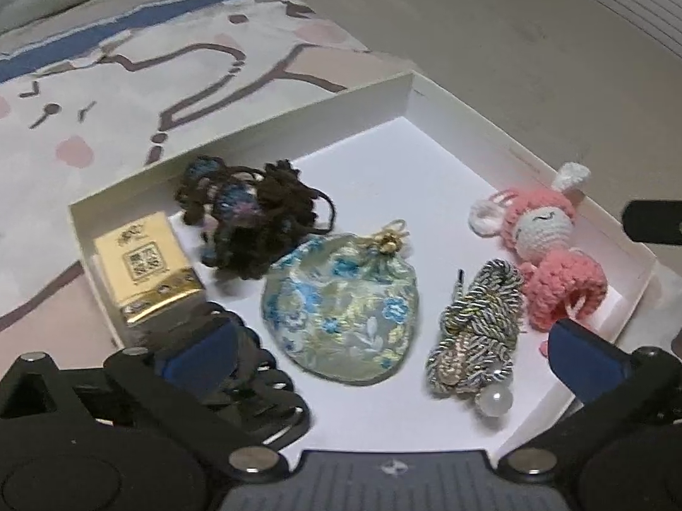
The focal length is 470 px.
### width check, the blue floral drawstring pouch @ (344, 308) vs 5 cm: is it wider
yes

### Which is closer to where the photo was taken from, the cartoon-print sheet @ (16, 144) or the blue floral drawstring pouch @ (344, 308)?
The blue floral drawstring pouch is nearer the lens.

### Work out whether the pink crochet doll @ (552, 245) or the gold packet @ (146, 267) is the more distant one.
The pink crochet doll, by depth.

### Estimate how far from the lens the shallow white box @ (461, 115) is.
About 39.9 cm from the camera.

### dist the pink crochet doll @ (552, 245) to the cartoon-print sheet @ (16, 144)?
My estimate is 44.6 cm.

